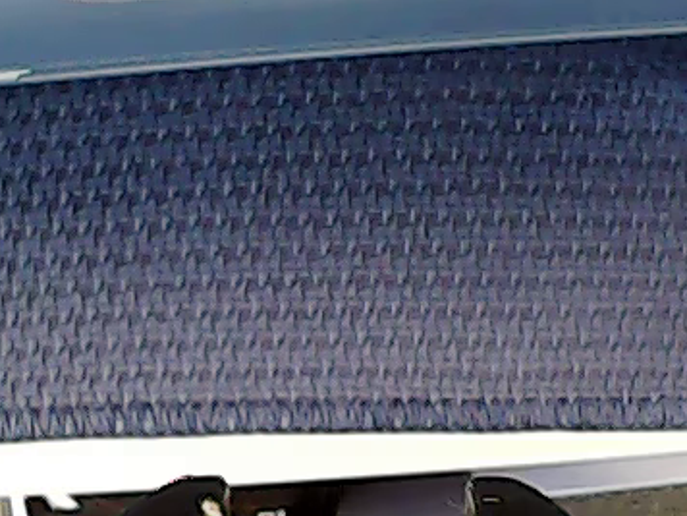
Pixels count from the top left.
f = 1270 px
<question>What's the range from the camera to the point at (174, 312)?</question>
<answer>31.0 cm</answer>
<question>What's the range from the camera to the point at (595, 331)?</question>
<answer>31.0 cm</answer>
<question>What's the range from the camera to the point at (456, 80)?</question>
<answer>30.5 cm</answer>
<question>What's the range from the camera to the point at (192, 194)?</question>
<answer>30.8 cm</answer>
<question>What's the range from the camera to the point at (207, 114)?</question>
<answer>30.7 cm</answer>
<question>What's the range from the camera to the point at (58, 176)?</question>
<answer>30.8 cm</answer>
